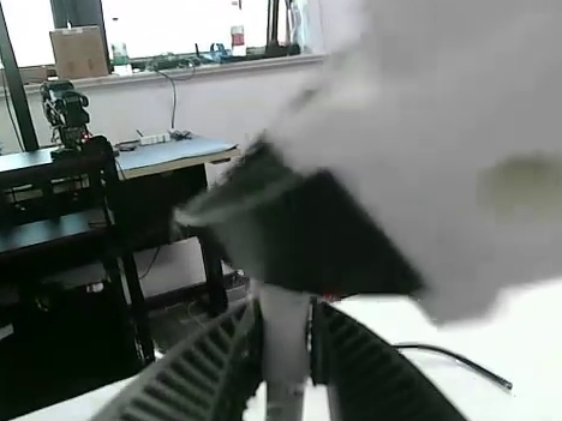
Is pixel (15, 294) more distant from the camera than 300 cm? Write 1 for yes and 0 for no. 0
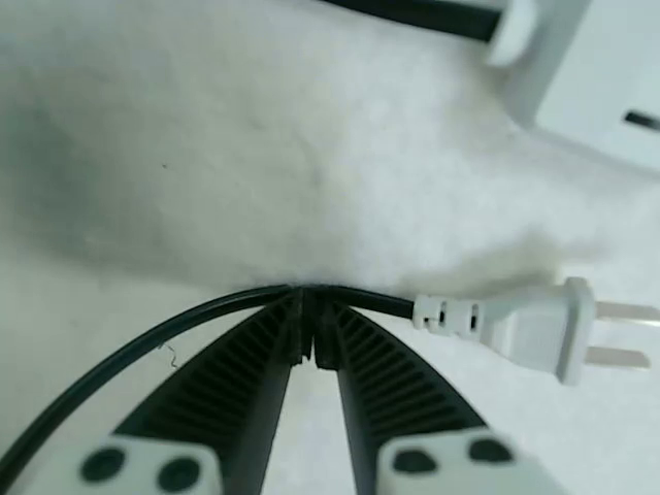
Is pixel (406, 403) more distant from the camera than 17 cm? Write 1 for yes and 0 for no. 0
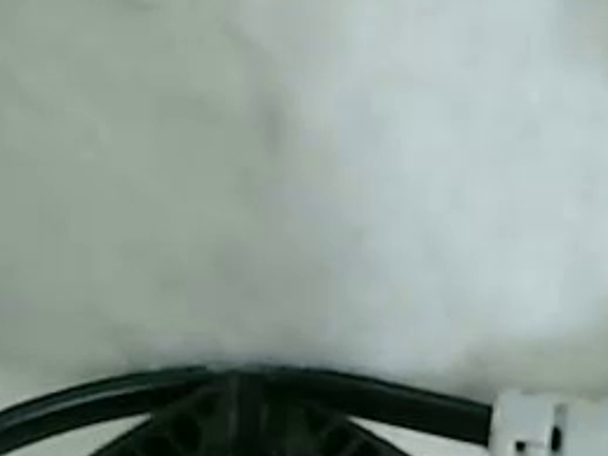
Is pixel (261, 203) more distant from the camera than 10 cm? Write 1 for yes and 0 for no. 1
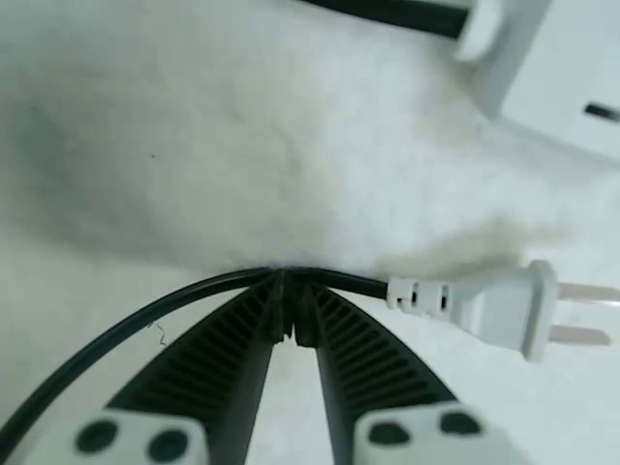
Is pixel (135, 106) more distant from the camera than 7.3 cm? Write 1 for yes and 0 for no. 1
